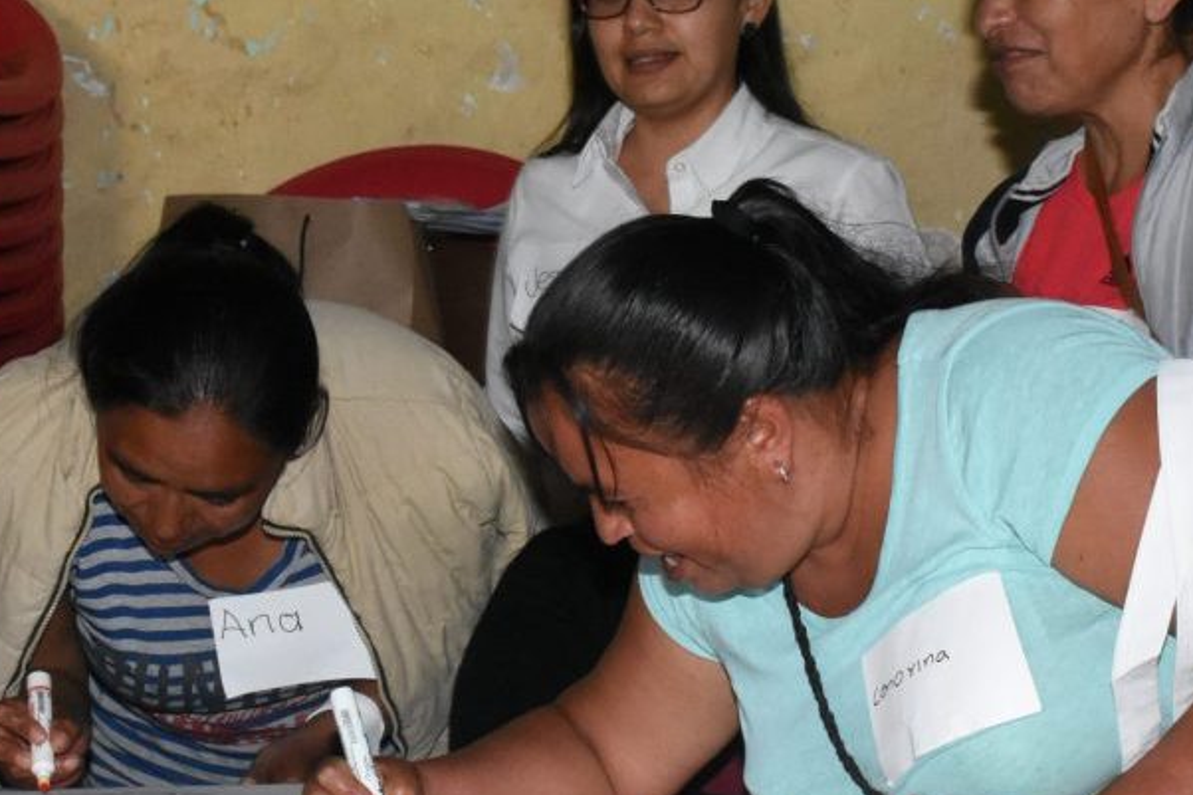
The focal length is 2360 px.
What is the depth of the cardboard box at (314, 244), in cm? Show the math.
Edge pixels: (163, 203), (434, 295)
Actual size ≈ 39.9 cm
Apparent size = √((434 - 163)² + (295 - 203)²) = 286 px
Distance from the camera = focal length · actual size / apparent size = 2360 · 39.9 / 286 = 329.2 cm
